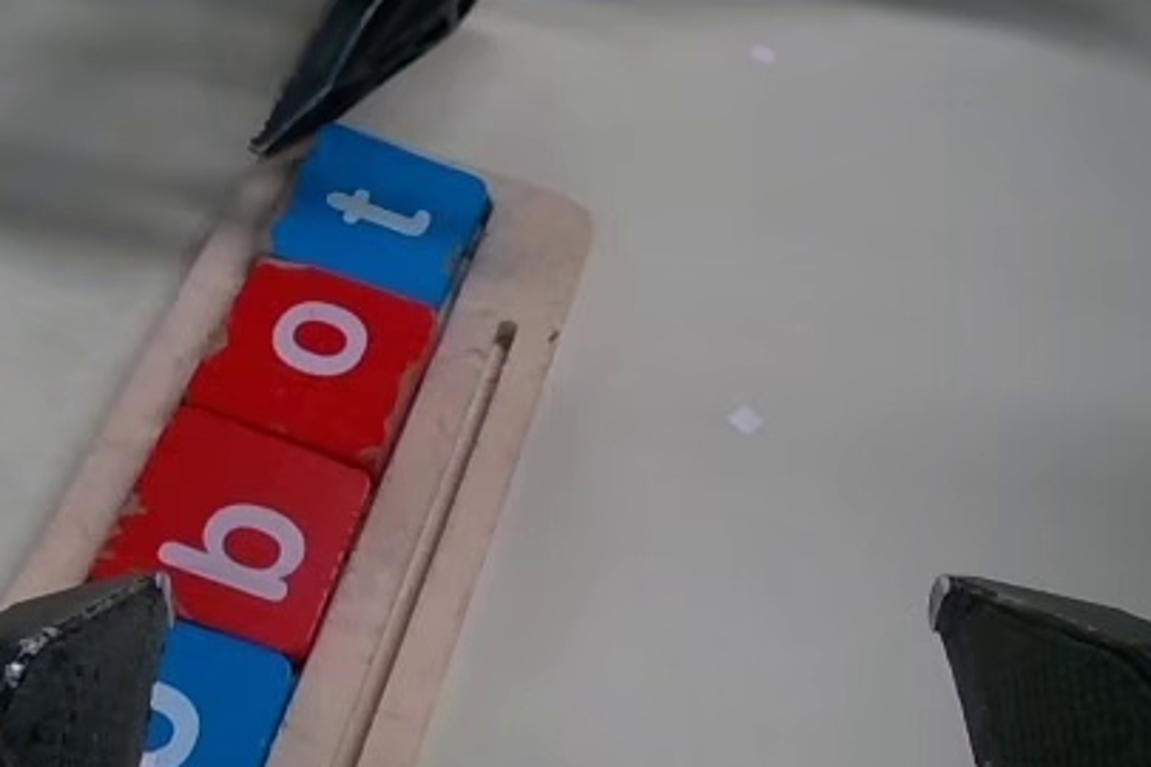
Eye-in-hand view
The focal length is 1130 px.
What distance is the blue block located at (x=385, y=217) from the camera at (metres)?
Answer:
0.183 metres
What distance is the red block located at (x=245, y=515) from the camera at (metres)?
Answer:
0.157 metres
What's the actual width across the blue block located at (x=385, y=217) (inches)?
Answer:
1.2 inches
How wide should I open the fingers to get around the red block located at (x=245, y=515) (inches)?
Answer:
1.2 inches
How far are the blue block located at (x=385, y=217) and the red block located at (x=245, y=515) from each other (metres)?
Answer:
0.058 metres
